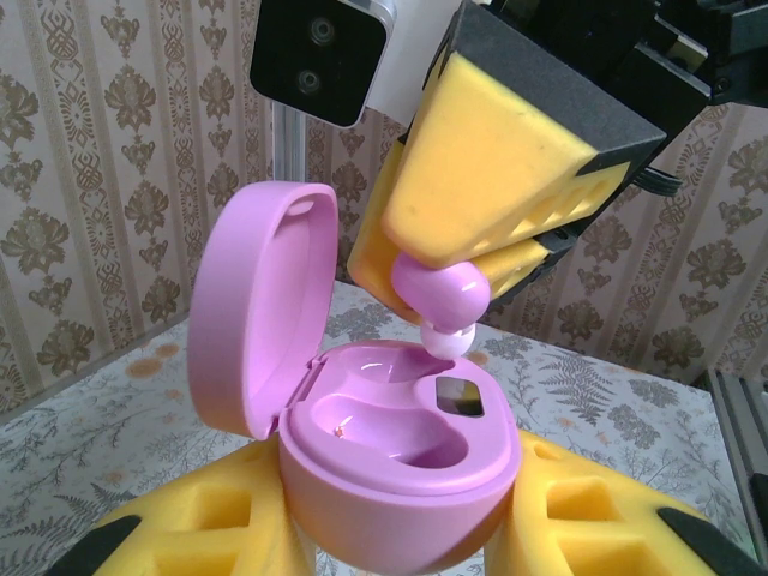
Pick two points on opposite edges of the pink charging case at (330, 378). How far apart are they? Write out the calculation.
Real size ≈ 5.8 cm
Opposite edges: (210, 238), (477, 550)
Size in the image = √((477 - 210)² + (550 - 238)²) = 411 px
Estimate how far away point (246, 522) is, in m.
0.069
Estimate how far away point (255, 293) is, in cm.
6.2
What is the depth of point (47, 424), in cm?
47.8
